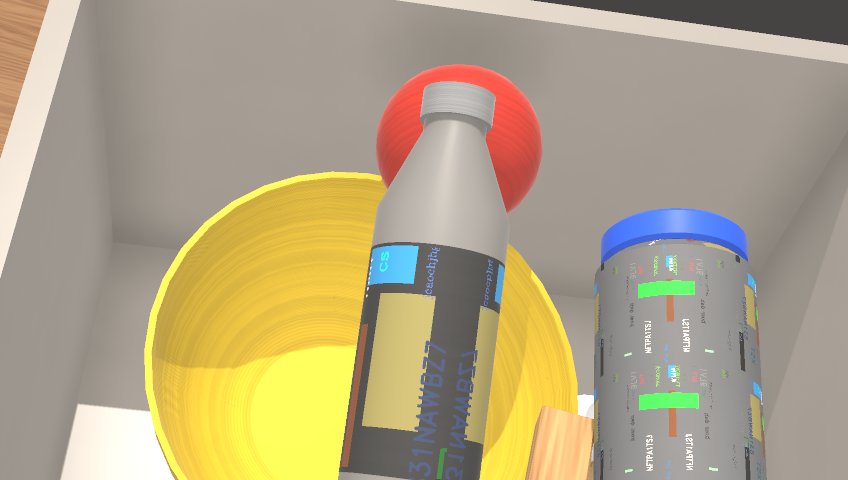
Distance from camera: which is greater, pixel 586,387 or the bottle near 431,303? Pixel 586,387.
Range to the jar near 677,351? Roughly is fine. 53 cm.
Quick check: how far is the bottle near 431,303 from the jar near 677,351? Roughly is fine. 11 cm.
